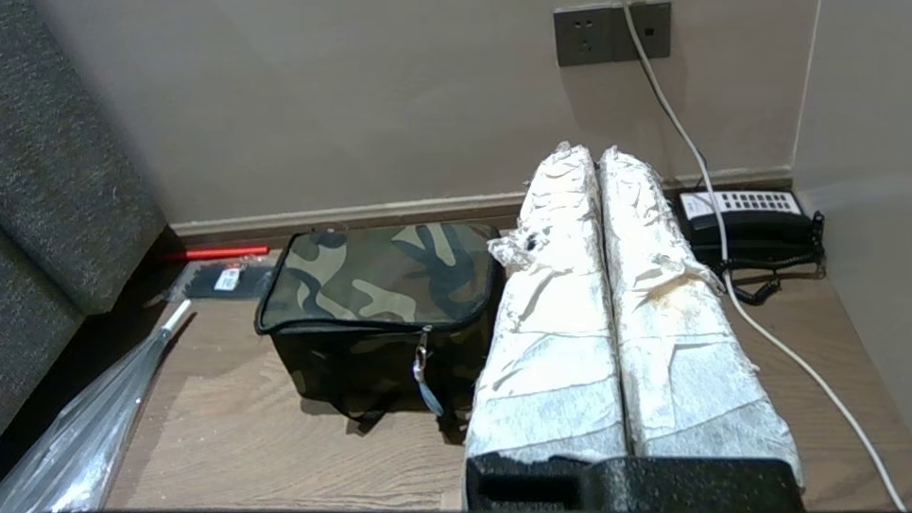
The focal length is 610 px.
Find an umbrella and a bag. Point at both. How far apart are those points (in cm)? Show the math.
Umbrella: pixel (60, 479), depth ≈ 80.0 cm
Bag: pixel (378, 304), depth ≈ 79.7 cm
Offset across the image ≈ 48.5 cm
Depth offset = 80.0 - 79.7 = 0.3 cm
Total distance = sqrt(offset across the image^2 + depth offset^2) = sqrt(48.5^2 + 0.3^2) = 48.5 cm
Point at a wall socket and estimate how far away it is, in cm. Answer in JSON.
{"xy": [593, 40], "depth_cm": 92.5}
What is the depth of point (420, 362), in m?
0.77
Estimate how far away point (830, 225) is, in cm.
94.6
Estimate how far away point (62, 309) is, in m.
0.89
